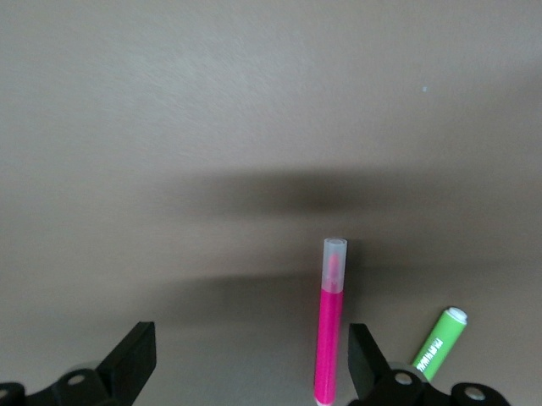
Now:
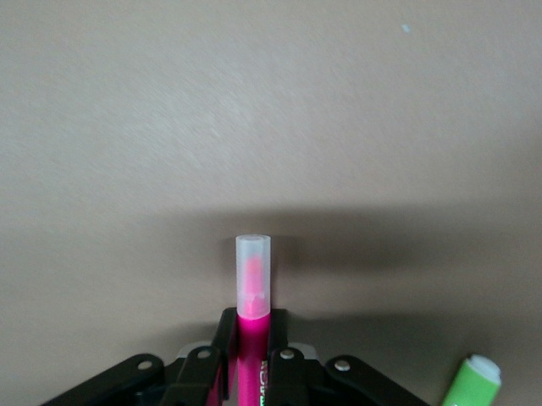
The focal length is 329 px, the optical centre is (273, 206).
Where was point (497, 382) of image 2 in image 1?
[464, 323]
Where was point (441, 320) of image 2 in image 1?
[431, 284]
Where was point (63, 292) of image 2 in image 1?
[178, 264]
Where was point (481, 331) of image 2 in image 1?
[456, 291]
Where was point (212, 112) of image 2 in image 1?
[287, 143]
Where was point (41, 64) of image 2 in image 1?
[166, 106]
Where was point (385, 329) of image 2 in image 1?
[395, 289]
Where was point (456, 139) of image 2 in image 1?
[451, 167]
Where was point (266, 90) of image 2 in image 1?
[326, 130]
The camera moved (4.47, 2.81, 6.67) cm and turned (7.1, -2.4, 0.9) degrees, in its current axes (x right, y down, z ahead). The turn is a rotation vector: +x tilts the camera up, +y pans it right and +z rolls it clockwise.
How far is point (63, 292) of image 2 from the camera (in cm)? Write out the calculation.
Match in image 1: (178, 264)
Lens distortion: small
Corrected for the turn = (178, 264) rotated by (-7.1, 2.4, -0.9) degrees = (191, 308)
Disparity in x = 191 − 63 = 128 px
Pixels from centre = 191 − 273 = -82 px
Depth = (focal length × move right − pixels from centre × move ahead) / disparity = (329 × 4.47 − (-82) × 6.67) / 128 = (1470.63 − (-546.94)) / 128 = 2017.57 / 128 = 15.8 cm
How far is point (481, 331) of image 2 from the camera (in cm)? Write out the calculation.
Match in image 1: (456, 291)
Lens distortion: small
Corrected for the turn = (456, 291) rotated by (-7.1, 2.4, -0.9) degrees = (484, 336)
Disparity in y = 336 − 331 = 5 px, too small to triangulate
Estimated depth ≈ 15.3 cm
